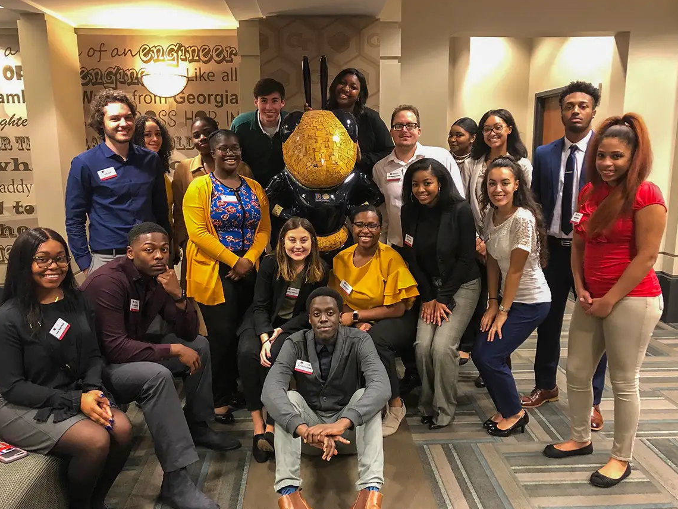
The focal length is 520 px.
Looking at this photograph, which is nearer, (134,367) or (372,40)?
(134,367)

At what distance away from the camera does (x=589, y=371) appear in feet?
7.41

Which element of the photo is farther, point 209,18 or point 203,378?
point 209,18

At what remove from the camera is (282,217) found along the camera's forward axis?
8.79 ft

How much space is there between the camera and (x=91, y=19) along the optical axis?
3.83 meters

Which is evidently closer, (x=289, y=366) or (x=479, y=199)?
(x=289, y=366)

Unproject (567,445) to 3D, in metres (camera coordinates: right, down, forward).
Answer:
(1.05, 0.88, 2.40)

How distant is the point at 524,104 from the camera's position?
20.9 ft

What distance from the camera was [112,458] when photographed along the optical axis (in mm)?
1914

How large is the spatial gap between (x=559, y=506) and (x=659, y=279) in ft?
9.74

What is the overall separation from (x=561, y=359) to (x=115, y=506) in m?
2.90

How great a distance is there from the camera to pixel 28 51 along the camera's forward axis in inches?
140

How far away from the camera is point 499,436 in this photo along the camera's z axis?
2.59 metres

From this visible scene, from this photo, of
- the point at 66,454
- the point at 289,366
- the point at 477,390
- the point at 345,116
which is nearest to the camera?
the point at 66,454

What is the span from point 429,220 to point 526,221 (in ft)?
1.54

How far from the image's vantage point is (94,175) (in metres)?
2.50

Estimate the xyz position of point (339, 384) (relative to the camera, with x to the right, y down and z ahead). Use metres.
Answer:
(0.00, 0.55, 2.22)

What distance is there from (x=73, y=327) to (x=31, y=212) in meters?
2.68

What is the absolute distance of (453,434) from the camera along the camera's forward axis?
2.63m

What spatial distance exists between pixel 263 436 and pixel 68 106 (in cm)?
292

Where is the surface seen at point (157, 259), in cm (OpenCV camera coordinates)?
(-74, 2, 214)

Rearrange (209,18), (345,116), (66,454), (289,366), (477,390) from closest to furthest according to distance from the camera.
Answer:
(66,454), (289,366), (345,116), (477,390), (209,18)

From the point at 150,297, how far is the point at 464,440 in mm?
1637
